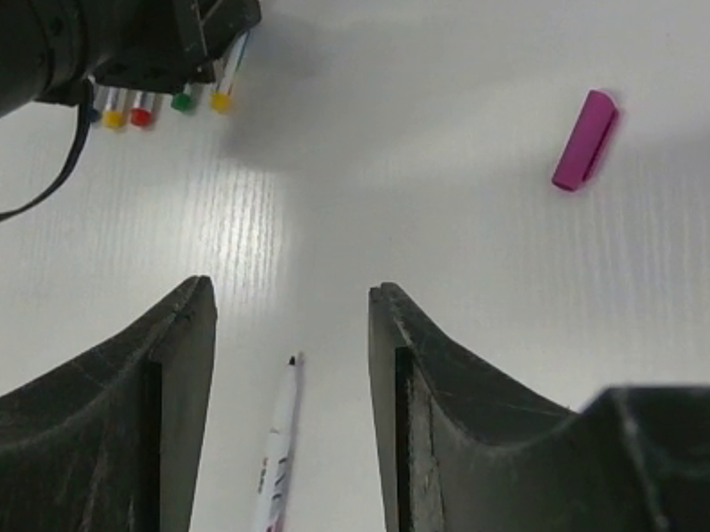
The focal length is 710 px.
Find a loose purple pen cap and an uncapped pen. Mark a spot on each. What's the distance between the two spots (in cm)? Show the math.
Loose purple pen cap: at (585, 139), depth: about 28.8 cm
Uncapped pen: at (270, 504), depth: about 29.7 cm
Gap in the image plane: about 20.0 cm
Depth gap = 29.7 - 28.8 = 0.9 cm
Straight-line distance = sqrt(gap in the image plane^2 + depth gap^2) = sqrt(20.0^2 + 0.9^2) = 20.0 cm
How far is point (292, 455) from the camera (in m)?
0.30
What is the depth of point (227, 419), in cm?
32.2
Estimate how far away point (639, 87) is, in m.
0.29
